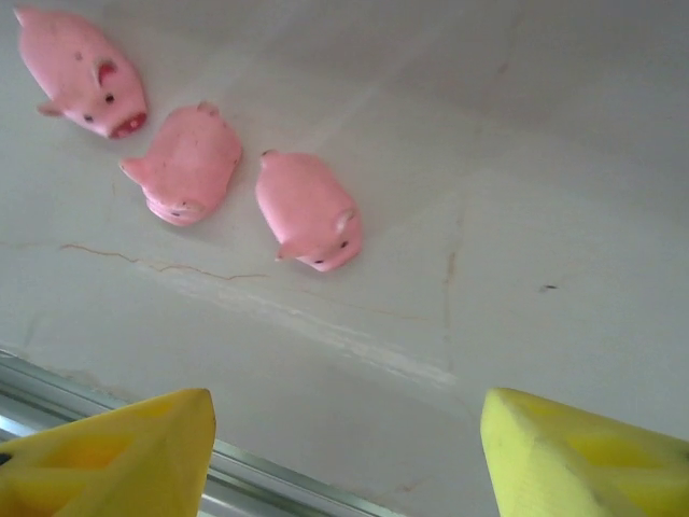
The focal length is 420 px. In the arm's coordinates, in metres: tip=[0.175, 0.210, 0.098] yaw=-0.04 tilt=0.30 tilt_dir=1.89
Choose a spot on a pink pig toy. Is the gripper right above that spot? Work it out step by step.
Pink pig toy: pixel (92, 85)
Spot straight below the gripper: (370, 301)
Offset right in the picture ≈ -0.098 m
Offset up in the picture ≈ 0.083 m
Picture right, in the arm's axes = (cos(yaw), sin(yaw)) = (cos(-0.04), sin(-0.04)) = (0.999, -0.040)
Picture up, in the arm's axes = (-sin(yaw), cos(yaw)) = (0.040, 0.999)
Move = offset right × picture right + offset up × picture up = -0.098 × (0.999, -0.040) + 0.083 × (0.040, 0.999) = (-0.095, 0.087) m
Goal = tip + move = (0.175, 0.210) + (-0.095, 0.087) = (0.080, 0.297) m
Distance to move = √((-0.095)² + 0.087²) = 0.129 m
Lined up (within 0.02 m)? 0.129 ≥ 0.02, so no
